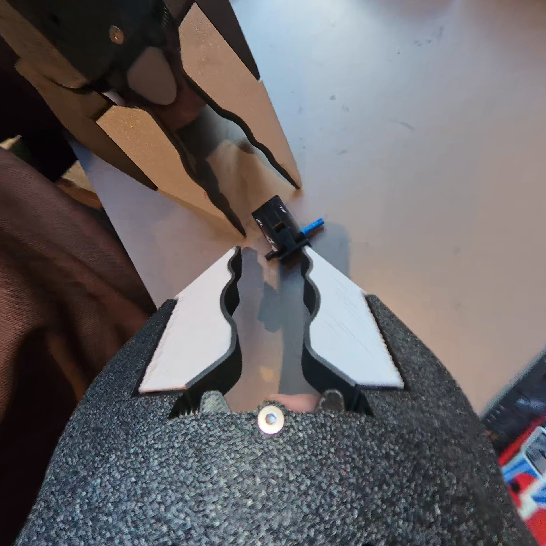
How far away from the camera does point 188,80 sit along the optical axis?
0.387ft

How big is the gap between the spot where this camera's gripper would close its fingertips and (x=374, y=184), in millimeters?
82

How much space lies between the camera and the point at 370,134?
0.156 meters

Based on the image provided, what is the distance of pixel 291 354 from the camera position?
0.160 m

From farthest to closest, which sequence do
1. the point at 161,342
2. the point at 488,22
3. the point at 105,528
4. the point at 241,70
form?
the point at 488,22, the point at 241,70, the point at 161,342, the point at 105,528

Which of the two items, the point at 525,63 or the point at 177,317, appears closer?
the point at 177,317

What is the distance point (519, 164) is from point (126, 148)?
22.2cm

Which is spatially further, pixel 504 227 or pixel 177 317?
pixel 504 227

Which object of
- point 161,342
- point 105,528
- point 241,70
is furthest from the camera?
point 241,70

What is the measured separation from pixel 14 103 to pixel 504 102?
1.282ft

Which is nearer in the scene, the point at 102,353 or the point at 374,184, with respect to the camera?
the point at 374,184

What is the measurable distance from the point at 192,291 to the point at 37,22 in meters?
0.132

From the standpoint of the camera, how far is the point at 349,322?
0.271ft

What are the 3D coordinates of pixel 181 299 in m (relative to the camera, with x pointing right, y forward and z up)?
(-0.037, 0.093, -0.011)

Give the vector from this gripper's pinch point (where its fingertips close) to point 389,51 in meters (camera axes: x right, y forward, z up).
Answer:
(0.080, 0.004, 0.138)

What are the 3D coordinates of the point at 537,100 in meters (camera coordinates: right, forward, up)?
(0.151, 0.131, 0.098)

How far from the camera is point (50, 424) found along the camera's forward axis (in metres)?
0.148

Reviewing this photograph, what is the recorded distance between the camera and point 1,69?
0.188 m

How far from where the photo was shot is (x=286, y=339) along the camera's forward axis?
16.2cm

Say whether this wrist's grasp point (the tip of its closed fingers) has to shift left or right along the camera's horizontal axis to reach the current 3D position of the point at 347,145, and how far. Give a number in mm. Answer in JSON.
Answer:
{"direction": "right", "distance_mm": 52}

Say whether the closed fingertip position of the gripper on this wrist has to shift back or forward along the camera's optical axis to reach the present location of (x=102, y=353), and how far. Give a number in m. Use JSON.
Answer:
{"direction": "forward", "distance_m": 0.027}

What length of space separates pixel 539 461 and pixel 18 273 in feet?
0.995

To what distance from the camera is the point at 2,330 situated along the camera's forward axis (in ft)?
0.444

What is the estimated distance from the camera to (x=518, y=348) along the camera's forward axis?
12.4 centimetres

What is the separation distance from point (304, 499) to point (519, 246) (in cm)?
16.7

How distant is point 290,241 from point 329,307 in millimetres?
79

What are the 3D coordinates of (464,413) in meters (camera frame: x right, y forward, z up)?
(0.048, 0.057, -0.035)
